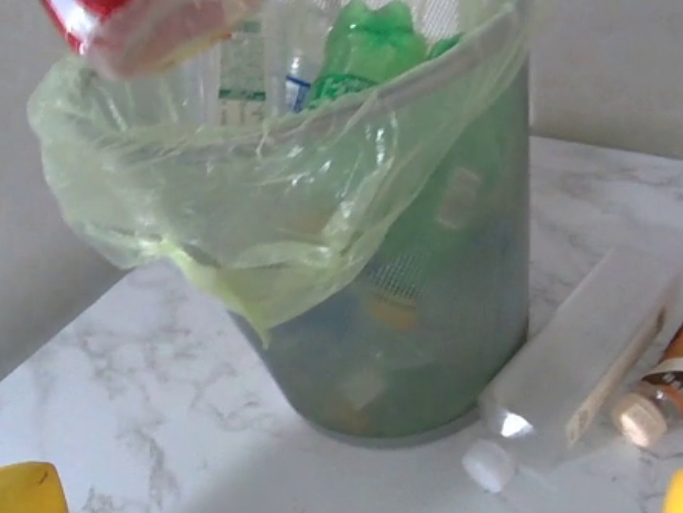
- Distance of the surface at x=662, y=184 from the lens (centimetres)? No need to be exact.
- 57 cm
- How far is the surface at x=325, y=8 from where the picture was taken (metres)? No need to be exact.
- 0.46 m
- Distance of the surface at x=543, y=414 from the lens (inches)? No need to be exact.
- 15 in
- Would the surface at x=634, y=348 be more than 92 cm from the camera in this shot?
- no
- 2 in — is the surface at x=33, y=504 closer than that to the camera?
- no
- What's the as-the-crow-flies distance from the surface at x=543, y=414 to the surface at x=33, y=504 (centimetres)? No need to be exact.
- 34 cm
